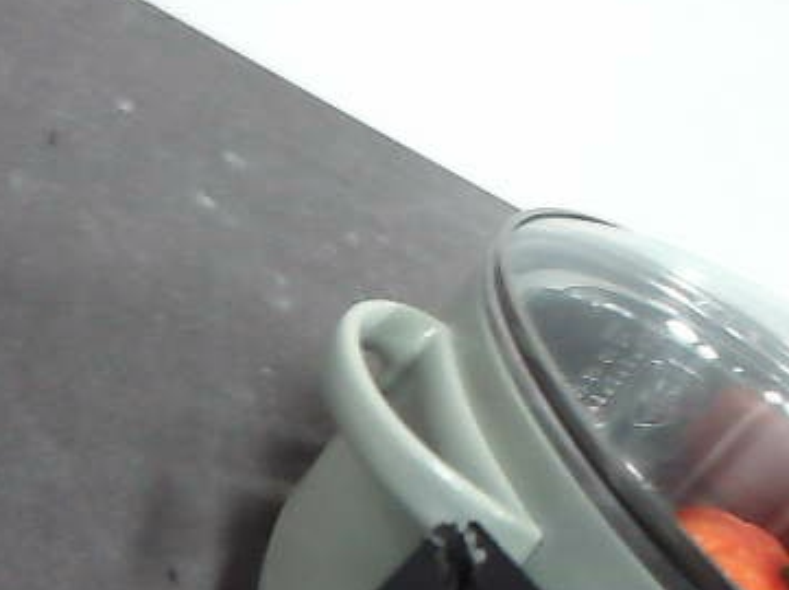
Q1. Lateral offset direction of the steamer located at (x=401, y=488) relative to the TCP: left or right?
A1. left

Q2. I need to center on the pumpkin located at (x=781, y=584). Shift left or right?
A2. right

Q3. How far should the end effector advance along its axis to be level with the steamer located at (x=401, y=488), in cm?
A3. 5.8

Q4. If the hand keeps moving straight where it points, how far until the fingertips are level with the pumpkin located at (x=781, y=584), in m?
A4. 0.145

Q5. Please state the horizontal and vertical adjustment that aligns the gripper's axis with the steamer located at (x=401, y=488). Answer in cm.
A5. left 1.1 and down 2.1

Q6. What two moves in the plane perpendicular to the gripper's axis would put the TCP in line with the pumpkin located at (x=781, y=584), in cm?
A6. right 9.8 and down 10.0

